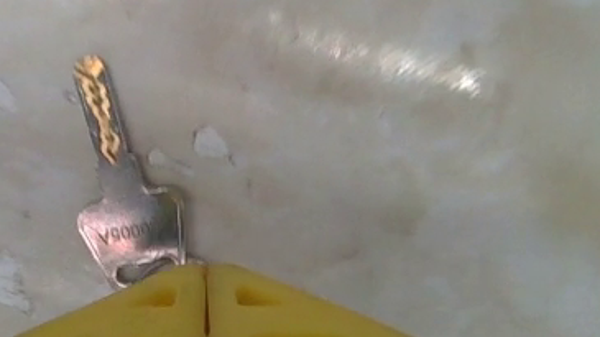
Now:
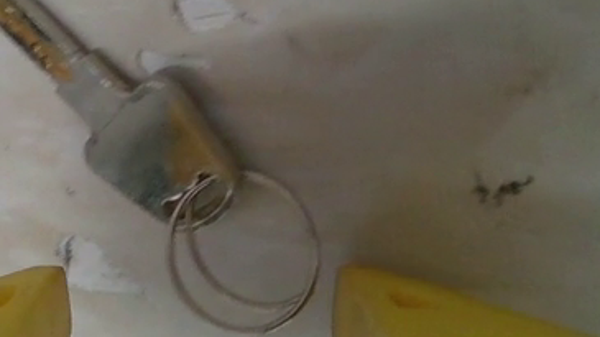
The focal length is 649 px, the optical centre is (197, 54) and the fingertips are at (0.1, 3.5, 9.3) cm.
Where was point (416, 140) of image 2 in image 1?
[282, 265]
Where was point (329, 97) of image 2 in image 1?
[250, 223]
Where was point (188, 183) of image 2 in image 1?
[149, 257]
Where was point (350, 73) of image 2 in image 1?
[268, 214]
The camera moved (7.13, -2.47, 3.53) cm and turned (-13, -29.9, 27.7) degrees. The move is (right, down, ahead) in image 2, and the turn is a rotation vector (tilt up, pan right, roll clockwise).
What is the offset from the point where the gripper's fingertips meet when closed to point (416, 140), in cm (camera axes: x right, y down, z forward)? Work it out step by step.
Same point in image 1: (282, 265)
Lens distortion: small
Corrected for the turn = (282, 265) rotated by (13, 29.9, -27.7) degrees = (748, -24)
Parallax in x = 748 - 416 = 332 px
Pixels from centre = 748 - 197 = 551 px
Depth = (focal length · move right - pixels from centre · move ahead) / parallax = (649 · 7.13 - 551 · 3.53) / 332 = (4627.37 - 1945.03) / 332 = 2682.34 / 332 = 8.1 cm
Right of the camera = (x - centre x) · depth / focal length = (416 - 197) · 8.1 / 649 = 2.7 cm
Down from the camera = (y - centre y) · depth / focal length = (140 - 54) · 8.1 / 649 = 1.1 cm
Offset = (right, down, depth) - fingertips = (2.7, 1.1, 8.1) - (0.1, 3.5, 9.3) = (2.6, -2.4, -1.2) cm
Between the fingers? no
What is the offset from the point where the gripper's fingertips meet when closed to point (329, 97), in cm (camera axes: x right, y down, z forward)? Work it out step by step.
Same point in image 1: (250, 223)
Lens distortion: small
Corrected for the turn = (250, 223) rotated by (13, 29.9, -27.7) degrees = (680, -51)
Parallax in x = 680 - 329 = 351 px
Pixels from centre = 680 - 197 = 483 px
Depth = (focal length · move right - pixels from centre · move ahead) / parallax = (649 · 7.13 - 483 · 3.53) / 351 = (4627.37 - 1704.99) / 351 = 2922.38 / 351 = 8.3 cm
Right of the camera = (x - centre x) · depth / focal length = (329 - 197) · 8.3 / 649 = 1.7 cm
Down from the camera = (y - centre y) · depth / focal length = (97 - 54) · 8.3 / 649 = 0.5 cm
Offset = (right, down, depth) - fingertips = (1.7, 0.5, 8.3) - (0.1, 3.5, 9.3) = (1.6, -3.0, -1.0) cm
Between the fingers? no
